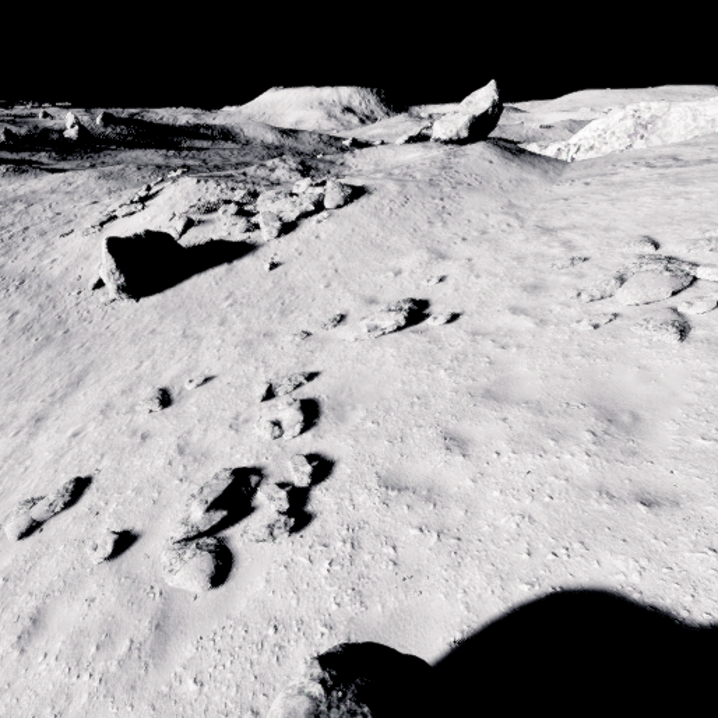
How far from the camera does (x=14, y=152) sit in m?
69.6

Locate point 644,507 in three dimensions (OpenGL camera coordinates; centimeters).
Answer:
(294, -155, -456)

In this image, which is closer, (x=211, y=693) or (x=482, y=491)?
(x=211, y=693)

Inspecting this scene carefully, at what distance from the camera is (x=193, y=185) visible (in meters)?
25.7

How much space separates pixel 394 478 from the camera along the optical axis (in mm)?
6005

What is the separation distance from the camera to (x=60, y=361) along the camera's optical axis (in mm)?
13954

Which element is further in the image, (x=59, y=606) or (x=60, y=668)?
(x=59, y=606)

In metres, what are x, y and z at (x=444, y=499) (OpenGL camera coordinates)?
(1.06, -1.75, -5.44)

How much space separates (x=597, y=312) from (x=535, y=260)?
3.56m

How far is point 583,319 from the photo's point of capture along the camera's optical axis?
8.00m

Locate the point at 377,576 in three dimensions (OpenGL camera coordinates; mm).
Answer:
(203, -2392, -4750)

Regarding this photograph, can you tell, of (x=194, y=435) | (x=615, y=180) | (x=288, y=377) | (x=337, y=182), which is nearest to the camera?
(x=194, y=435)

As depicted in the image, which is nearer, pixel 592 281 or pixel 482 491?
pixel 482 491

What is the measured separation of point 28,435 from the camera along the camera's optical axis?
10365 mm

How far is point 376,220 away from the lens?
17915 mm

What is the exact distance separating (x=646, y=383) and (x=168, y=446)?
26.1 ft

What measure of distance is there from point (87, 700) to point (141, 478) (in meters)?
3.71

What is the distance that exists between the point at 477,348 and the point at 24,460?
9.74 m

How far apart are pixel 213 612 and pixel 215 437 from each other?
12.0 ft

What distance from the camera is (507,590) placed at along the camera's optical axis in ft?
13.9

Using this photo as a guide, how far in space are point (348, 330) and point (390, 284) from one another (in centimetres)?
306

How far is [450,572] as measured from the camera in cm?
456

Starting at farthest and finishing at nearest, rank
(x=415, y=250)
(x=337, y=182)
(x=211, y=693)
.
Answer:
(x=337, y=182) → (x=415, y=250) → (x=211, y=693)
